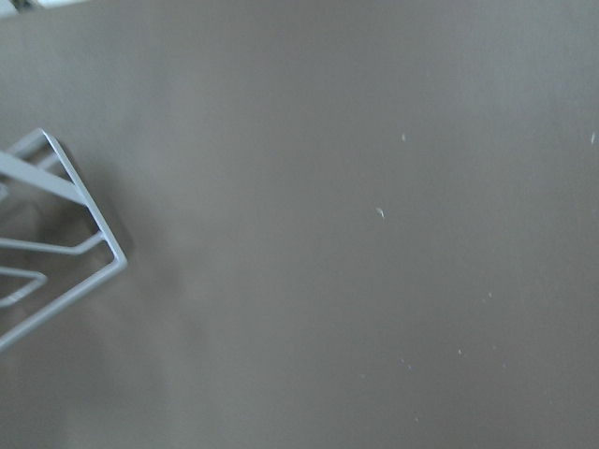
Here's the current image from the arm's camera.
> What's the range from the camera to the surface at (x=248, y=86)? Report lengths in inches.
14.6in, roughly.
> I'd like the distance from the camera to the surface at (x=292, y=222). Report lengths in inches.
The depth is 13.8in.
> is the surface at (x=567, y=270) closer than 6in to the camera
nope
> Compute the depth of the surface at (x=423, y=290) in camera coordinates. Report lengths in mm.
Approximately 335mm.
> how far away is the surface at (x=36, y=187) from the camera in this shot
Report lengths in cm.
Roughly 36.8cm.
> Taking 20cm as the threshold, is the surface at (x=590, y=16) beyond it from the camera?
yep
